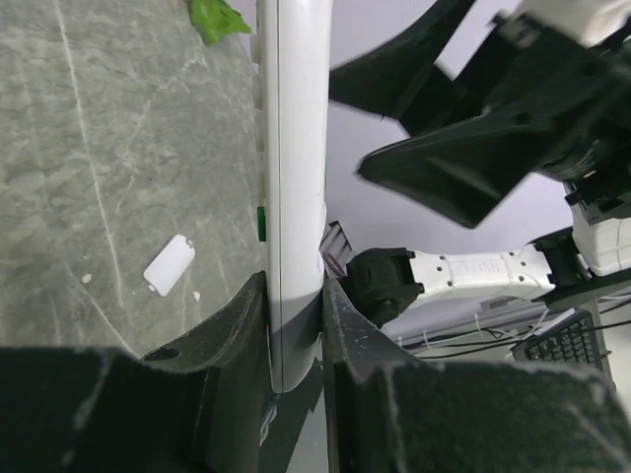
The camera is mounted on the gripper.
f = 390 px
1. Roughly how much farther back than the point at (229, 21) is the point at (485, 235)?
approx. 0.168 m
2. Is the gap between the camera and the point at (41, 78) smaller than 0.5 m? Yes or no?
yes
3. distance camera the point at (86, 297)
approx. 0.260 m
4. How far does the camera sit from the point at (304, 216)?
approx. 0.111 m
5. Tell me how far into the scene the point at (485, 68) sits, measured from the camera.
approx. 0.245 m
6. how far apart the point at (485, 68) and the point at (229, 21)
approx. 0.454 m
